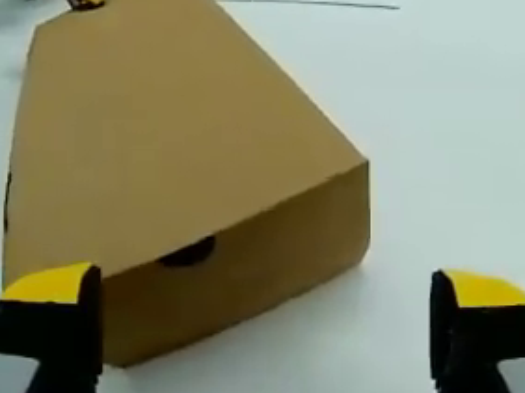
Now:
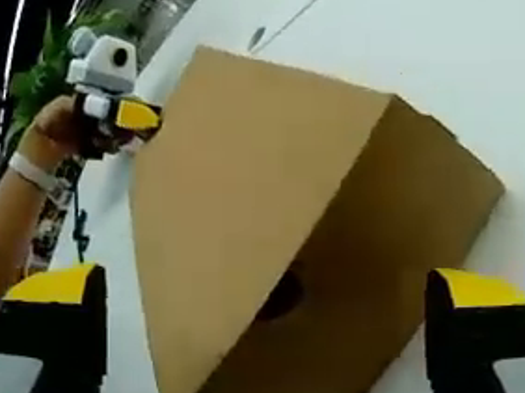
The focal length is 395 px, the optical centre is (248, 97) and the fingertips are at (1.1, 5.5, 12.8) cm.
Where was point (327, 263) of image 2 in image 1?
[232, 246]
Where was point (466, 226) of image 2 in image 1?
[337, 263]
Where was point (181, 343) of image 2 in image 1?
[47, 227]
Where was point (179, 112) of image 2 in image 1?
[125, 8]
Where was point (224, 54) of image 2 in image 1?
out of view
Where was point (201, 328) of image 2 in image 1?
[80, 233]
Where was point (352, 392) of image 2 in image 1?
[167, 343]
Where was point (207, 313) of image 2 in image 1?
[98, 225]
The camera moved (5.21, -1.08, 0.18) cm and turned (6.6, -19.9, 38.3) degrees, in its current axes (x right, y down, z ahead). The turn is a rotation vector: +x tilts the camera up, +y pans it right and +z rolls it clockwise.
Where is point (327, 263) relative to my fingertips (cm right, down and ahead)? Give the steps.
In image 1: (232, 246)
Lens distortion: large, but it mostly cancels out here
With the camera's turn undone = (232, 246) rotated by (-6.6, 19.9, -38.3) degrees = (496, 240)
Disparity in x = 496 - 327 = 169 px
Pixels from centre = 496 - 248 = 248 px
Depth = (focal length * move right - pixels from centre * move ahead) / disparity = (395 * 5.21 - 248 * 0.18) / 169 = (2057.95 - 44.64) / 169 = 2013.31 / 169 = 11.9 cm
Right of the camera ~ 2.6 cm
Down from the camera ~ 5.4 cm
Offset = (right, down, depth) - fingertips = (2.6, 5.4, 11.9) - (1.1, 5.5, 12.8) = (1.5, -0.1, -0.9) cm
Between the fingers? yes
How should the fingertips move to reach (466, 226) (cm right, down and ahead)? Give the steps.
In image 1: (337, 263)
Lens distortion: too large to triangulate
Depth ~ 14.2 cm
Right of the camera ~ 9.2 cm
Down from the camera ~ 5.4 cm
Offset = (right, down, depth) - fingertips = (9.2, 5.4, 14.2) - (1.1, 5.5, 12.8) = (8.1, -0.1, 1.4) cm
Between the fingers? no
